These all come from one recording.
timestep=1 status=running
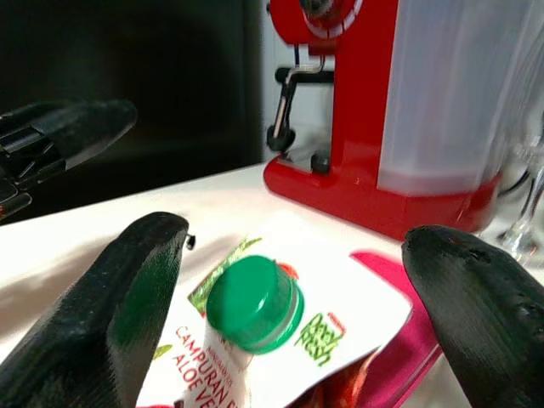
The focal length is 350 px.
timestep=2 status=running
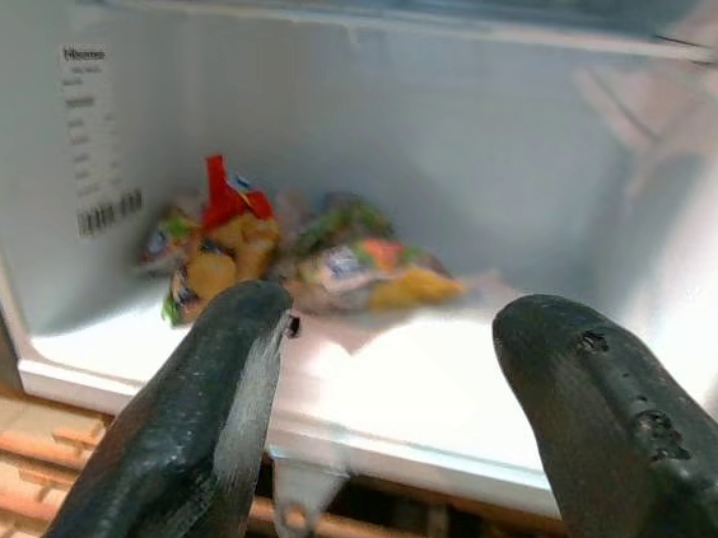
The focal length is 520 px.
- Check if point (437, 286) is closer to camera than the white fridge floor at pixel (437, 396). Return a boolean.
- false
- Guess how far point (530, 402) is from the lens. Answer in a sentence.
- The distance from the camera to point (530, 402) is 9.1 cm.
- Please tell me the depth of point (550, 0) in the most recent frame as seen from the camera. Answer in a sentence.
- The distance from the camera to point (550, 0) in the most recent frame is 45.7 cm.
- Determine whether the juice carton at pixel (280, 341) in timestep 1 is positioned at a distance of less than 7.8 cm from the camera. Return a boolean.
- false
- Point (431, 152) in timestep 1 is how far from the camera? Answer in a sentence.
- The camera's distance to point (431, 152) in timestep 1 comes out to 30.5 cm.
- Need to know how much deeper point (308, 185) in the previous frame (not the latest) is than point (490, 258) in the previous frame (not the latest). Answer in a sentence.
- Compared with point (490, 258) in the previous frame (not the latest), point (308, 185) in the previous frame (not the latest) is farther from the lens by 33.4 cm.
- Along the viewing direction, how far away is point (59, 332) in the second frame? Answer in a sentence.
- From where the picture was taken, point (59, 332) in the second frame is about 32.5 cm away.
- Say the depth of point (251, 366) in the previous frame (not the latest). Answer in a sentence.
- From where the picture was taken, point (251, 366) in the previous frame (not the latest) is about 11.0 cm away.
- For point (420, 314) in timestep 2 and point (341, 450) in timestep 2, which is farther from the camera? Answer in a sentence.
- Depth comparison of point (420, 314) in timestep 2 and point (341, 450) in timestep 2: the farther is point (420, 314) in timestep 2.
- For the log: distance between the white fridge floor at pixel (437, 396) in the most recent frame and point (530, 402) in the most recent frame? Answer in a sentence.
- The segment joining the white fridge floor at pixel (437, 396) in the most recent frame and point (530, 402) in the most recent frame has a length of 20.8 cm.
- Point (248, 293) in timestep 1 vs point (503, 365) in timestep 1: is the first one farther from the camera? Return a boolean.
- true
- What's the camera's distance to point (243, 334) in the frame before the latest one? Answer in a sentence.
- From the lens, point (243, 334) in the frame before the latest one is about 10.6 cm away.
